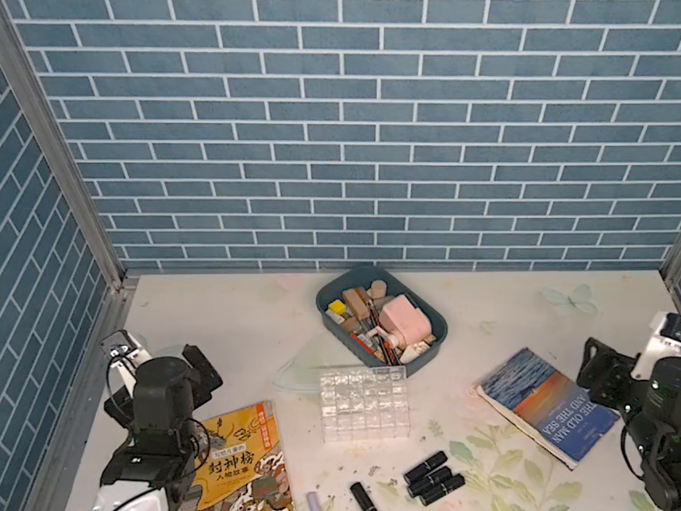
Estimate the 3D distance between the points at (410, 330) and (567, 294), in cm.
36.7
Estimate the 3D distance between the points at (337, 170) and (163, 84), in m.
0.320
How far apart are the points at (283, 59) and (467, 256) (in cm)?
54.7
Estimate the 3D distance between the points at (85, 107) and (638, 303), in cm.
110.7
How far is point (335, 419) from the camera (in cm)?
98.4
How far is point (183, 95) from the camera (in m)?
0.967
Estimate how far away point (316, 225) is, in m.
1.179
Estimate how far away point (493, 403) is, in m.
1.020
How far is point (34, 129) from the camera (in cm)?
97.9
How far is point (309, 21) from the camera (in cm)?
87.1
